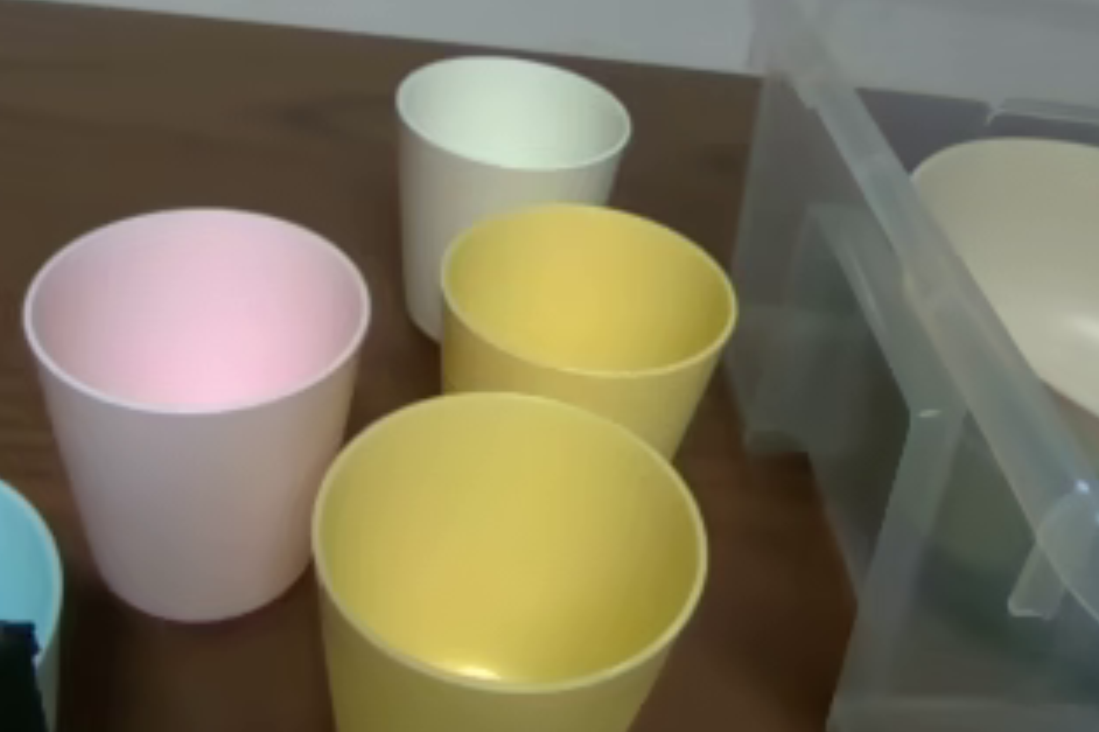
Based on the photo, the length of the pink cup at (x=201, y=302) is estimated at 99mm.
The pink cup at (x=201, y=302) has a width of 66mm.
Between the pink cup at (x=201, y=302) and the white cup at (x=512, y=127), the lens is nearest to the pink cup.
